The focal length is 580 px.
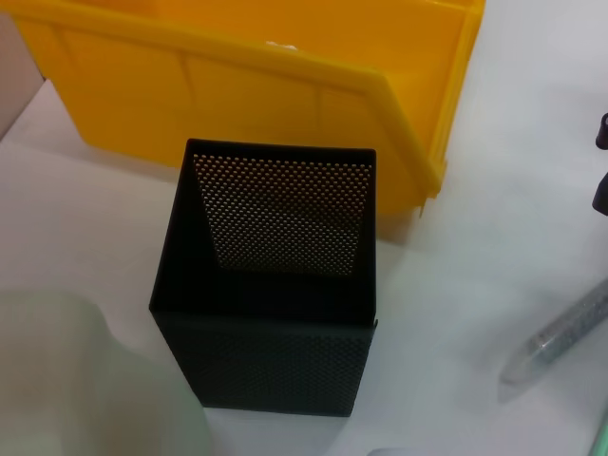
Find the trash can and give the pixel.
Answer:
(238, 85)

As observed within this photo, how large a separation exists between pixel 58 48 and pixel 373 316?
208 mm

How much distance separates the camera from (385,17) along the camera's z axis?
0.353 m

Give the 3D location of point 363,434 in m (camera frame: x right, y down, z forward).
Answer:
(0.031, 0.096, 0.273)

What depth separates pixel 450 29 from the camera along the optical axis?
13.45 inches

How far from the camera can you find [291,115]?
26.9cm

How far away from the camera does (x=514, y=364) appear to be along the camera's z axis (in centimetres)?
28.9

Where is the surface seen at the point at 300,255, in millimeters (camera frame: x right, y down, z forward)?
(1, 12, 287)

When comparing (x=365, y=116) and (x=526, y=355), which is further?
(x=526, y=355)

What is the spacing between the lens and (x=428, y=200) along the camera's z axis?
0.343m

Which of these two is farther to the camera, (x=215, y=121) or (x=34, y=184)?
(x=34, y=184)

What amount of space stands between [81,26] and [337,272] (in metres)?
0.167

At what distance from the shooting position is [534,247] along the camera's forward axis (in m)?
0.324

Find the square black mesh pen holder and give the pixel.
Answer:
(275, 304)

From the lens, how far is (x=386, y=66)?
383mm

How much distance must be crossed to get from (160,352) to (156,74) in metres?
0.138

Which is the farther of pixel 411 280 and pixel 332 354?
pixel 411 280

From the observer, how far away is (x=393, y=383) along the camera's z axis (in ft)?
0.937

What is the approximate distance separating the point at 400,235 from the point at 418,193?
0.152 feet
